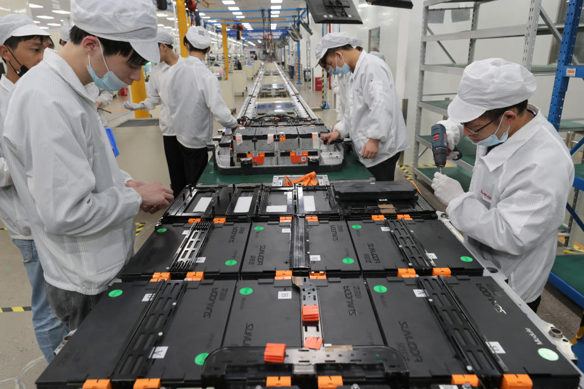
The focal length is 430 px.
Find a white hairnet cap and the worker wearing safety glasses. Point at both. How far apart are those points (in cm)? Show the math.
White hairnet cap: pixel (490, 88), depth ≈ 133.6 cm
Worker wearing safety glasses: pixel (508, 175), depth ≈ 137.2 cm
Gap across the image ≈ 28.1 cm
Depth gap = 137.2 − 133.6 = 3.6 cm
Total distance = √(gap across the image² + depth gap²) = √(28.1² + 3.6²) = 28.3 cm
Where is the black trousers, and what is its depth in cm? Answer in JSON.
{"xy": [174, 164], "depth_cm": 338.9}
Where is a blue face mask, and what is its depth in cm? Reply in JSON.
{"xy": [107, 78], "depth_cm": 121.6}
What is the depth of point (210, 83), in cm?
297.8
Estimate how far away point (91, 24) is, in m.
1.114
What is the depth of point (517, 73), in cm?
132.7
